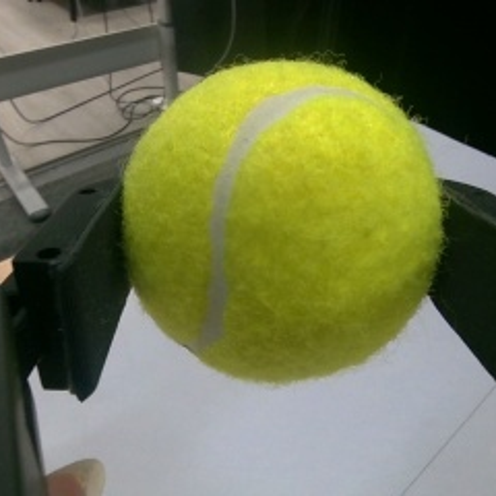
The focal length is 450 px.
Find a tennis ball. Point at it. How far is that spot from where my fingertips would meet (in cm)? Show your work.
Where the fingertips would meet: at (267, 228), depth ≈ 10.8 cm
Tennis ball: at (282, 222), depth ≈ 7.7 cm
Ahead = object depth − fingertip depth = 7.7 − 10.8 = -3.1 cm
Right of the fingertips ≈ 0.1 cm
Down from the fingertips ≈ 0.0 cm
Total distance = √(ahead² + right² + down²) = √((-3.1)² + 0.1² + 0.0²) = 3.1 cm
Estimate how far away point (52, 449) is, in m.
0.297
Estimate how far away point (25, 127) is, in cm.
200.4
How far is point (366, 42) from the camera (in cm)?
146.1
